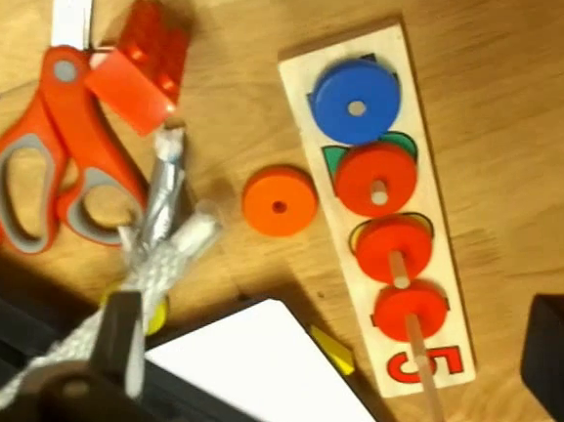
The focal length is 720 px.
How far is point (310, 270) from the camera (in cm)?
38.5
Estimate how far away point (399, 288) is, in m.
0.38
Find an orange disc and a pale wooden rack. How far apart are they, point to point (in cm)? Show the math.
Orange disc: at (300, 204), depth ≈ 34.9 cm
Pale wooden rack: at (295, 81), depth ≈ 32.1 cm
Difference in the image plane ≈ 5.5 cm
Depth difference = 34.9 - 32.1 = 2.8 cm
Distance = √(difference in the image plane² + depth difference²) = √(5.5² + 2.8²) = 6.2 cm
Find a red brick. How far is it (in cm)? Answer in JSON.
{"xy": [136, 93], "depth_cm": 26.6}
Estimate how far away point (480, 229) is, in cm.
36.5
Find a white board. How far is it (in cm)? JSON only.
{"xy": [268, 394], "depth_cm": 40.6}
